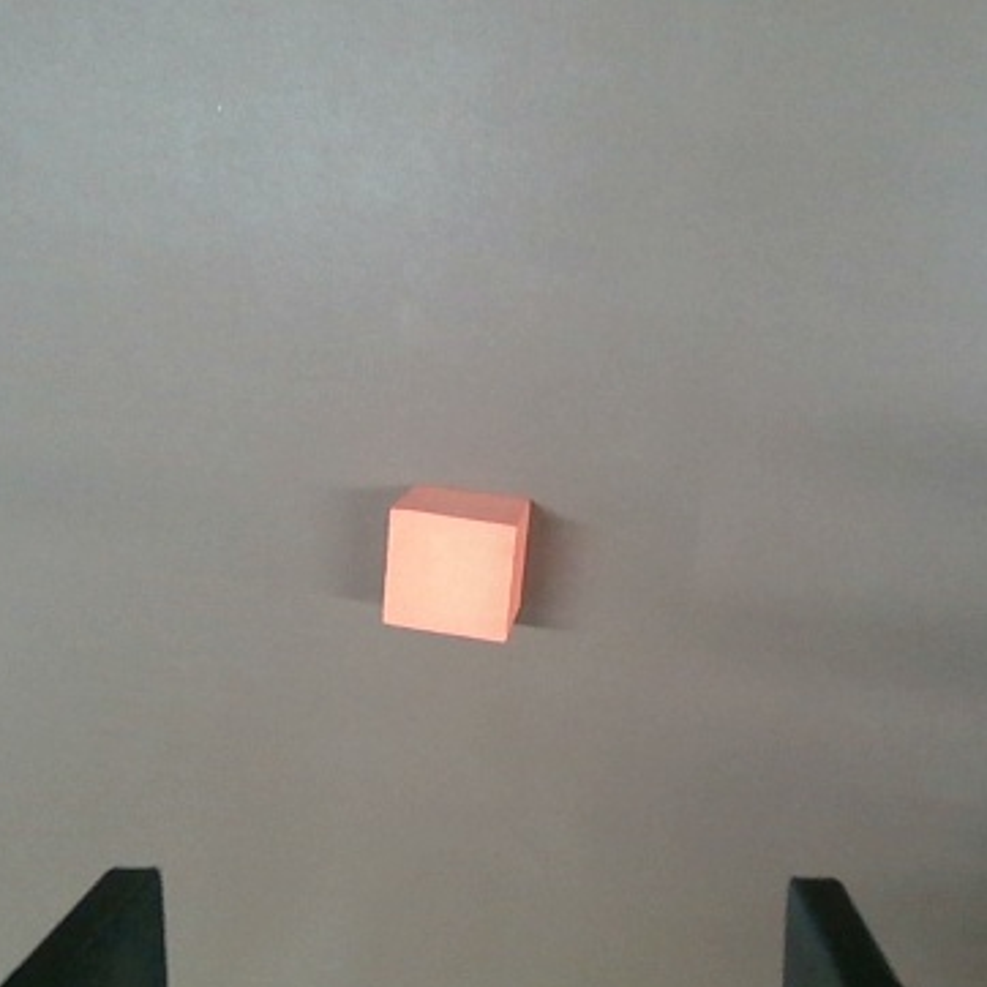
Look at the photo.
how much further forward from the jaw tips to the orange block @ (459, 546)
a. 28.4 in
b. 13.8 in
b. 13.8 in
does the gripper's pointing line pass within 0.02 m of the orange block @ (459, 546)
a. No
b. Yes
a. No
